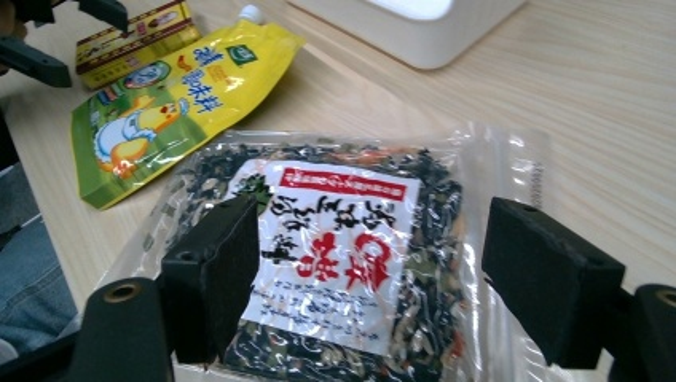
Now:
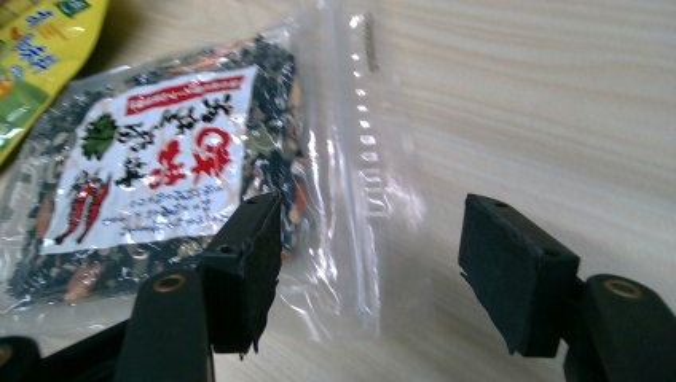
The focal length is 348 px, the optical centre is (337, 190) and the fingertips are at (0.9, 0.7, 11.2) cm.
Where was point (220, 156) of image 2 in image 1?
[378, 269]
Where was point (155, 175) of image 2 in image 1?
[306, 263]
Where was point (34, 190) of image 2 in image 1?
[174, 225]
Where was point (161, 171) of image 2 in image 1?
[313, 261]
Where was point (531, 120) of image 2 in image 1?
out of view
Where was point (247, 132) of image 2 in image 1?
[408, 253]
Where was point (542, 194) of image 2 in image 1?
out of view
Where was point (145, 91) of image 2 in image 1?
[304, 167]
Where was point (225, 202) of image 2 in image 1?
[378, 321]
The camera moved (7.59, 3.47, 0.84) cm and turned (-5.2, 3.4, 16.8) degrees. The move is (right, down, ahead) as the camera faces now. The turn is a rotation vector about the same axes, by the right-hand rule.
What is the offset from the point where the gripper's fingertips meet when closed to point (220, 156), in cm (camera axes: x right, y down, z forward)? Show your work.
Same point in image 1: (378, 269)
Lens distortion: small
With the camera's turn undone = (378, 269) rotated by (5.2, -3.4, -16.8) degrees = (373, 225)
Disparity in x = 373 - 220 = 153 px
Pixels from centre = 373 - 337 = 36 px
Depth = (focal length * move right - pixels from centre * move ahead) / disparity = (348 * 7.59 - 36 * 0.84) / 153 = (2641.32 - 30.24) / 153 = 2611.08 / 153 = 17.1 cm
Right of the camera = (x - centre x) * depth / focal length = (220 - 337) * 17.1 / 348 = -5.7 cm
Down from the camera = (y - centre y) * depth / focal length = (156 - 190) * 17.1 / 348 = -1.7 cm
Offset = (right, down, depth) - fingertips = (-5.7, -1.7, 17.1) - (0.9, 0.7, 11.2) = (-6.6, -2.4, 5.9) cm
Is that point where the fingertips would close? no
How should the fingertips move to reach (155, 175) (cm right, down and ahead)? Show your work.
Same point in image 1: (306, 263)
Lens distortion: small
With the camera's turn undone = (306, 263) rotated by (5.2, -3.4, -16.8) degrees = (304, 240)
Disparity in x = 304 - 155 = 149 px
Pixels from centre = 304 - 337 = -33 px
Depth = (focal length * move right - pixels from centre * move ahead) / disparity = (348 * 7.59 - (-33) * 0.84) / 149 = (2641.32 - (-27.72)) / 149 = 2669.04 / 149 = 17.9 cm
Right of the camera = (x - centre x) * depth / focal length = (155 - 337) * 17.9 / 348 = -9.4 cm
Down from the camera = (y - centre y) * depth / focal length = (175 - 190) * 17.9 / 348 = -0.8 cm
Offset = (right, down, depth) - fingertips = (-9.4, -0.8, 17.9) - (0.9, 0.7, 11.2) = (-10.3, -1.5, 6.7) cm
Is that point where the fingertips would close? no
